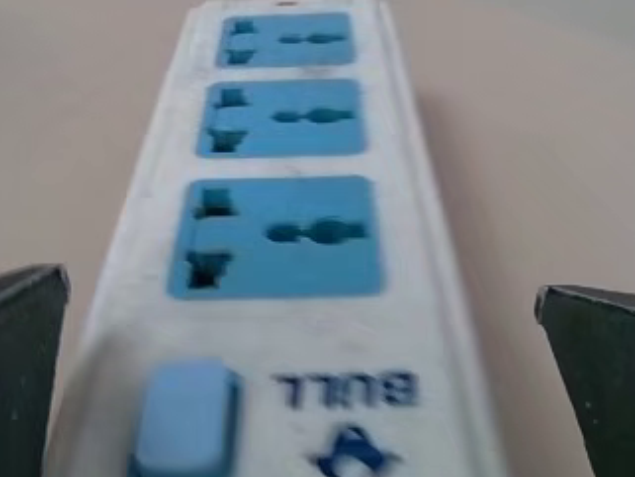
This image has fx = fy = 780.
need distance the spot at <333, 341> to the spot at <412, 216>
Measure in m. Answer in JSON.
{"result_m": 0.04}
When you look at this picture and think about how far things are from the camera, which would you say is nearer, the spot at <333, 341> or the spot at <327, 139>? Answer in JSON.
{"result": "spot at <333, 341>"}
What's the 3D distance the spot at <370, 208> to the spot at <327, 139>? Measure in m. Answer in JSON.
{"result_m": 0.02}
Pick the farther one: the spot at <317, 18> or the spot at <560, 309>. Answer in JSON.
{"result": "spot at <317, 18>"}
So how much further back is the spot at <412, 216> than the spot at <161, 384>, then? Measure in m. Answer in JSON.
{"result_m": 0.04}
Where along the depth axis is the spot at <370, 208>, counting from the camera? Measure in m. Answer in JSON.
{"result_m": 0.14}
